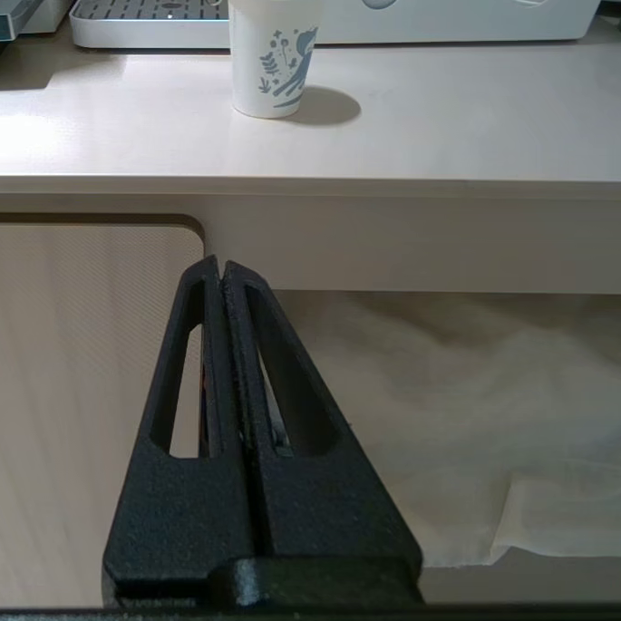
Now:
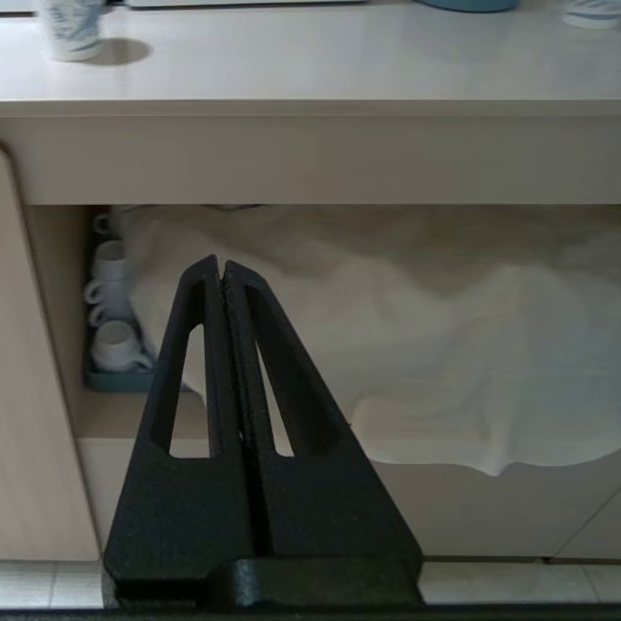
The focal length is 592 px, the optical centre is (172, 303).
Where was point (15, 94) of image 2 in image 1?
[225, 165]
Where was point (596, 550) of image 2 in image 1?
out of view
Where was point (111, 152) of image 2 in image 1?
[329, 234]
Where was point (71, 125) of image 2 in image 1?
[289, 203]
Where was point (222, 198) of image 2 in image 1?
[447, 285]
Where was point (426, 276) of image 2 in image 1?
[607, 350]
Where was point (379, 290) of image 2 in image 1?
[553, 365]
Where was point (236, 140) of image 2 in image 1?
[489, 224]
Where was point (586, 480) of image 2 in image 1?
out of view
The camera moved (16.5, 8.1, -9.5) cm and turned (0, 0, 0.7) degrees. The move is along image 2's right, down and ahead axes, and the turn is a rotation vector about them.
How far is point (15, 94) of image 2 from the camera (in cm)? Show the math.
In image 1: (225, 165)
Lens distortion: small
Without the rotation = (225, 165) rotated by (0, 0, -0.7) degrees = (223, 164)
Disparity in x = 223 − 15 = 208 px
Pixels from centre = 223 − 172 = 51 px
Depth = (focal length × move right − pixels from centre × move ahead) / disparity = (592 × 16.5 − 51 × (-9.5)) / 208 = (9768 − (-484.5)) / 208 = 10252.5 / 208 = 49.3 cm
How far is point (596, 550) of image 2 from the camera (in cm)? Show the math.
In image 1: out of view, so can't triangulate
Depth by eye ≈ 102.4 cm
